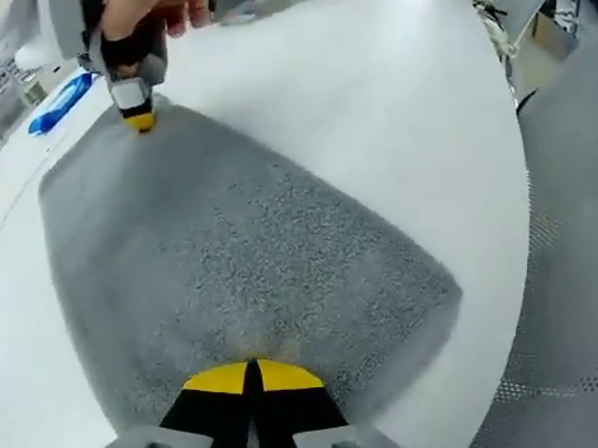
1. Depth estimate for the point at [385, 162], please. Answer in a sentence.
The point at [385, 162] sits about 17.5 centimeters away.
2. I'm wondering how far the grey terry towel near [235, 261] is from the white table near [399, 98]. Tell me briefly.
~20.2 centimeters
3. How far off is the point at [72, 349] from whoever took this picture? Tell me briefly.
12.1 centimeters or so.
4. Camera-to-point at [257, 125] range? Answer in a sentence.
The depth is 20.8 centimeters.
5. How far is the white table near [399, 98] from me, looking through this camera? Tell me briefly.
21.4 centimeters, roughly.
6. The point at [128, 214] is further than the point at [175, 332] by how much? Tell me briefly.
Around 4.5 centimeters deeper.
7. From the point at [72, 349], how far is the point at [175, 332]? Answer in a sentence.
I get 10.0 centimeters.
